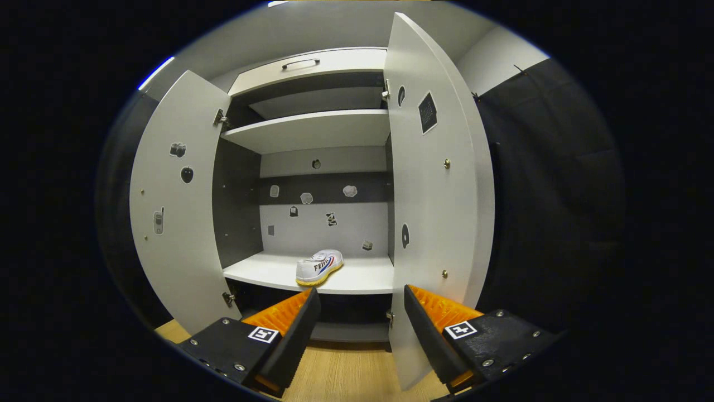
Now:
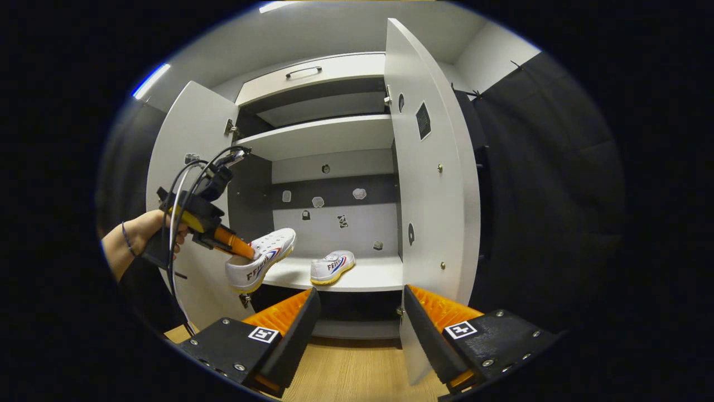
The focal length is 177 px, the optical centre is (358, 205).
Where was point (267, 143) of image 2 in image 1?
[257, 135]
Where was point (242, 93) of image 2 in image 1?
[236, 83]
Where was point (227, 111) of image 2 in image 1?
[219, 101]
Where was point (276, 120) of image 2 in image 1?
[268, 112]
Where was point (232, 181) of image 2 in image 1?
[218, 173]
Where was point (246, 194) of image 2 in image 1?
[232, 188]
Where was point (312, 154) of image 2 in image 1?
[303, 148]
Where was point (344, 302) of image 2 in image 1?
[332, 304]
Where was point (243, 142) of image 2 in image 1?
[232, 133]
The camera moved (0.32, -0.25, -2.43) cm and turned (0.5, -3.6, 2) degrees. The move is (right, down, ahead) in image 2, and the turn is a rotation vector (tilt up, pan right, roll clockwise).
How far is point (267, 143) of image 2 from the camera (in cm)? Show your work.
Same point in image 1: (257, 135)
Lens distortion: too large to triangulate
Depth by eye ~ 48.5 cm
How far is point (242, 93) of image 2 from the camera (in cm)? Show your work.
Same point in image 1: (236, 83)
Lens distortion: too large to triangulate
Depth by eye ~ 39.5 cm
